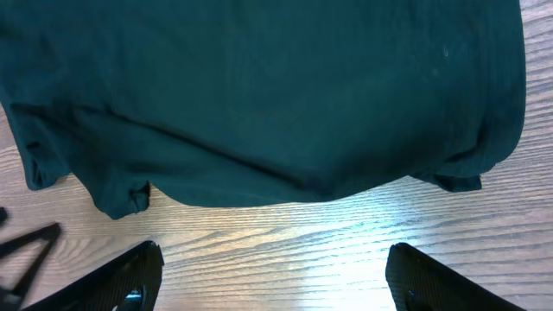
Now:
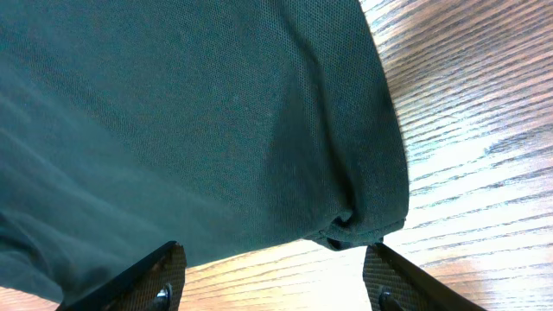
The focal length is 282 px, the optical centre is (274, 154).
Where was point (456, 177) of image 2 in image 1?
[541, 231]
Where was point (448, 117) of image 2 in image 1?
[546, 190]
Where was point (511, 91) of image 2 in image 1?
out of view
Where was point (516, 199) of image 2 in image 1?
out of view
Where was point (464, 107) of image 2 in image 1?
out of view
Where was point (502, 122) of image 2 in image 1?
out of view
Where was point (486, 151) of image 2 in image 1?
out of view
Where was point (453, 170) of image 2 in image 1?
[540, 226]
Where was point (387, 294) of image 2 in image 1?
on the gripper
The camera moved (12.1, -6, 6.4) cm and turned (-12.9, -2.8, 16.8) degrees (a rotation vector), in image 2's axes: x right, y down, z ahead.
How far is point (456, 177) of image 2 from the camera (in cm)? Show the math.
In image 1: (541, 231)
Lens distortion: small
Corrected for the turn = (541, 231) rotated by (12.9, 2.8, -16.8) degrees = (569, 84)
Parallax in x = 569 - 456 = 113 px
Pixels from centre = 569 - 274 = 295 px
Depth = (focal length × move right - pixels from centre × move ahead) / parallax = (282 × 12.1 - 295 × 6.4) / 113 = (3412.2 - 1888) / 113 = 1524.2 / 113 = 13.5 cm
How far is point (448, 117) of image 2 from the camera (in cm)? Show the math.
In image 1: (546, 190)
Lens distortion: small
Corrected for the turn = (546, 190) rotated by (12.9, 2.8, -16.8) degrees = (572, 38)
Parallax in x = 572 - 448 = 124 px
Pixels from centre = 572 - 274 = 298 px
Depth = (focal length × move right - pixels from centre × move ahead) / parallax = (282 × 12.1 - 298 × 6.4) / 124 = (3412.2 - 1907.2) / 124 = 1505 / 124 = 12.1 cm
